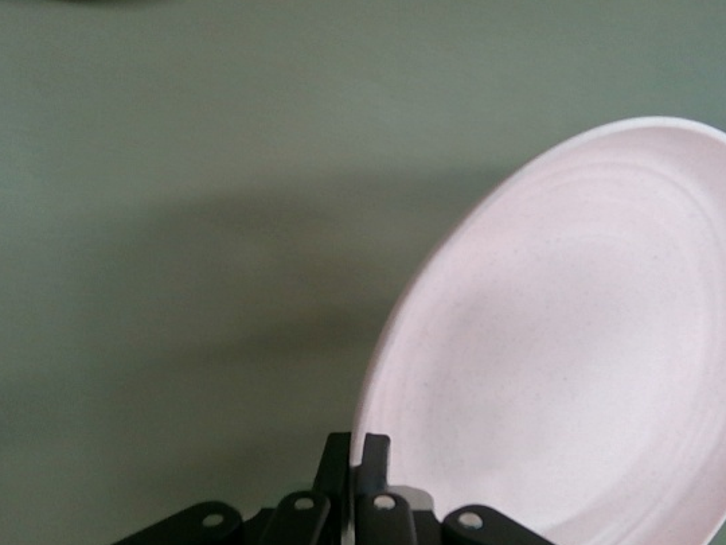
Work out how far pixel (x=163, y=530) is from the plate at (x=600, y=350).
Approx. 15.8 centimetres
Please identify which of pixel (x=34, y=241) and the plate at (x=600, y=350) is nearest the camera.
The plate at (x=600, y=350)
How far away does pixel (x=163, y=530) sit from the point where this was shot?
Approx. 10.7 centimetres
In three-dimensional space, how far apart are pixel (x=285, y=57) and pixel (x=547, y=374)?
Approx. 22.7 centimetres
